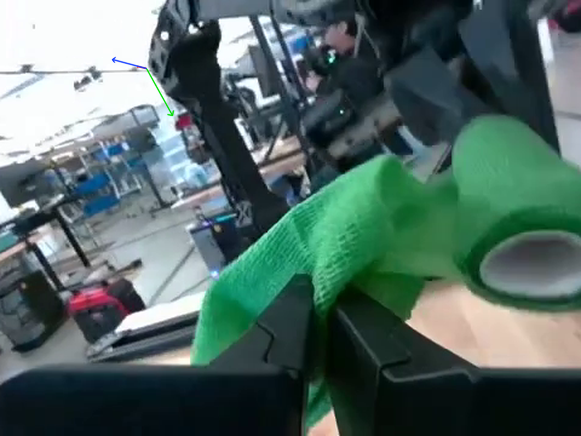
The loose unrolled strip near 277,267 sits 0.11m from the camera.
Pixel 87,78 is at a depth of 4.68m.
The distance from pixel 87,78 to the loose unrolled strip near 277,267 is 5.47m.
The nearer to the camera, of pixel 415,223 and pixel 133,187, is pixel 415,223.
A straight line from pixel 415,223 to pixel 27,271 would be 4.03m long.
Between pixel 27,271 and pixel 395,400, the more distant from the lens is pixel 27,271.
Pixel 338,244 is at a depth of 0.10m.
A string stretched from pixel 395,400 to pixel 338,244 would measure 0.04m.
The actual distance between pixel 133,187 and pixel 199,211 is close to 2.78m.
